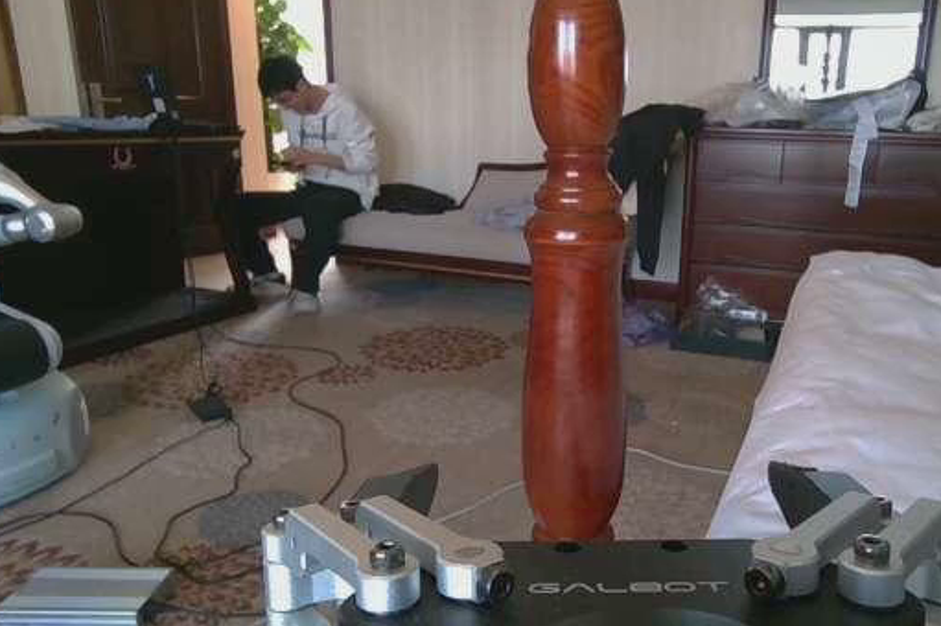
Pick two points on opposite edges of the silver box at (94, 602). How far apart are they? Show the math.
Physical size ≈ 25.4 cm
Endpoints: (2, 602), (150, 602)
Size in the image = 150 - 2 = 148 px
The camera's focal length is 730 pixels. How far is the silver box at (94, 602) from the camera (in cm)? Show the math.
Distance = focal length × physical size / size in the image = 730 × 25.4 / 148 = 125.3 cm
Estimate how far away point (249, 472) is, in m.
1.89
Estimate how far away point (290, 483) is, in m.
1.83
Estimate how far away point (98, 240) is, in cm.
277.2
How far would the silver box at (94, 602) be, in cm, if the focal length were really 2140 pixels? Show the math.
Distance = focal length × physical size / size in the image = 2140 × 25.4 / 148 = 367.3 cm
